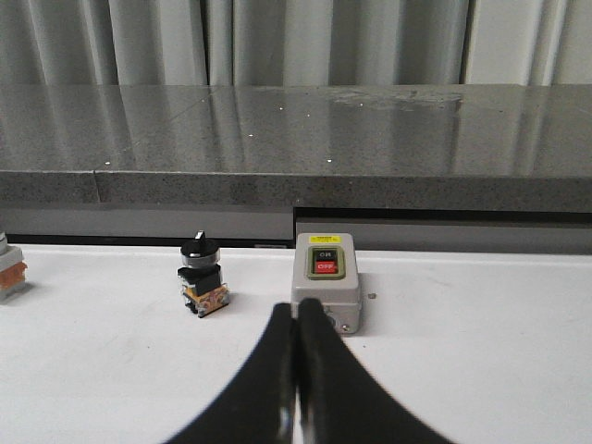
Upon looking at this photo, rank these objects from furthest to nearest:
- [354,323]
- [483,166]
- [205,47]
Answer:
1. [205,47]
2. [483,166]
3. [354,323]

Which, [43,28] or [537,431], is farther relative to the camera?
[43,28]

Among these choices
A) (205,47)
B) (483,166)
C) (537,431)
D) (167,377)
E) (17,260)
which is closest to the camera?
(537,431)

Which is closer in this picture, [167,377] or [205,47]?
[167,377]

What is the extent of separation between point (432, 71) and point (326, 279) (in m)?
0.809

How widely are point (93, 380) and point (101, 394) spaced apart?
0.018 m

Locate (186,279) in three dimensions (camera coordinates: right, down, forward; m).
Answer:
(-0.096, 0.061, 0.409)

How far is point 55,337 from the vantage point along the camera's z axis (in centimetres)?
40.3

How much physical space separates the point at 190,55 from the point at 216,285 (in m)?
0.790

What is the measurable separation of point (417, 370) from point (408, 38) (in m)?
0.879

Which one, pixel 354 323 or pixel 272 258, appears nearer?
pixel 354 323

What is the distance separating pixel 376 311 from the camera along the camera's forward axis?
1.403ft

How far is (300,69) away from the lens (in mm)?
1104

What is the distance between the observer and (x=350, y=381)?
0.250 ft

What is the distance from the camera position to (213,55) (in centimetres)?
106.7

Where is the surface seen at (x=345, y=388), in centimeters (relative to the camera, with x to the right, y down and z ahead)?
(0.9, 2.9, 7.4)

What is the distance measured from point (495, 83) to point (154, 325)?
905mm

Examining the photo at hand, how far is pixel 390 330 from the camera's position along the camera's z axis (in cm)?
40.2

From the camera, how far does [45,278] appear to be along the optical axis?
489 millimetres

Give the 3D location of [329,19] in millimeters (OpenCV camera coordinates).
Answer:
(83, -430, 1030)

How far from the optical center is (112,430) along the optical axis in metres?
0.314

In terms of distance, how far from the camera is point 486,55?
0.979 meters

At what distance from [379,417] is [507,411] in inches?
12.21
